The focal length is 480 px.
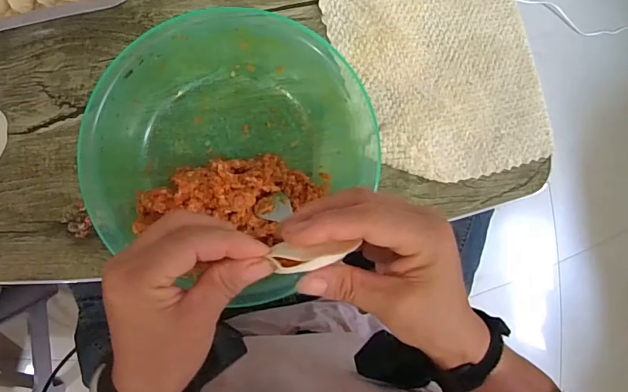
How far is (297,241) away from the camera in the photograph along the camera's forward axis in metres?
0.252

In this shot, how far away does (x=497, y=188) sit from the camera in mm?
469

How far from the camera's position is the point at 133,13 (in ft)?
1.380

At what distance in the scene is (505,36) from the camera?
47.1cm

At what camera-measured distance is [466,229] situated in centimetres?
62.8

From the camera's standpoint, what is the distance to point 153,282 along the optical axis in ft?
0.753

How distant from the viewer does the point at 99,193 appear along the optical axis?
0.353m

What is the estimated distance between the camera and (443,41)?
1.501ft

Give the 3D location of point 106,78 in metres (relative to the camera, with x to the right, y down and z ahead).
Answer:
(-0.164, -0.091, 0.343)

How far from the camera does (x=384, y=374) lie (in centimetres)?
32.8
